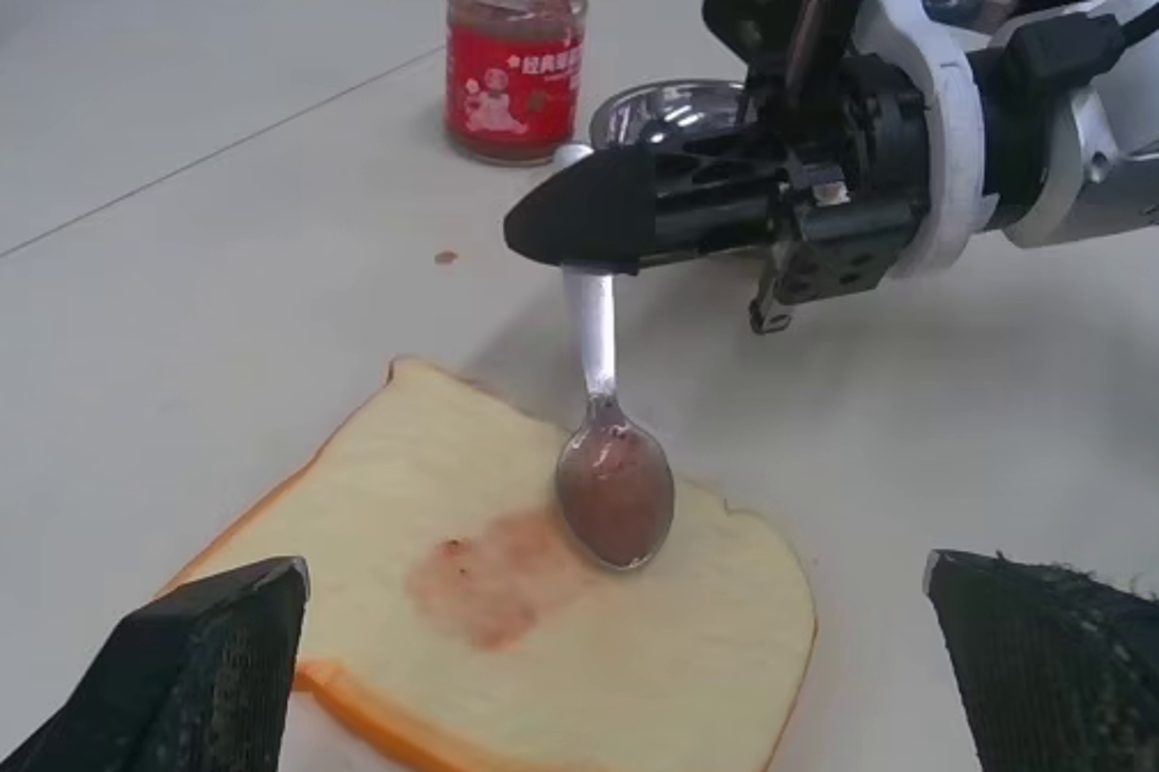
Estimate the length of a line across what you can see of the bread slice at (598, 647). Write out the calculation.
Physical size ≈ 13.9 cm
Edge pixels: (267, 498), (780, 730)
Size in pixels = √((780 - 267)² + (730 - 498)²) = 563 px
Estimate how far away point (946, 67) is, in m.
0.223
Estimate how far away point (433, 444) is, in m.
0.260
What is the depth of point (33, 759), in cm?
6.2
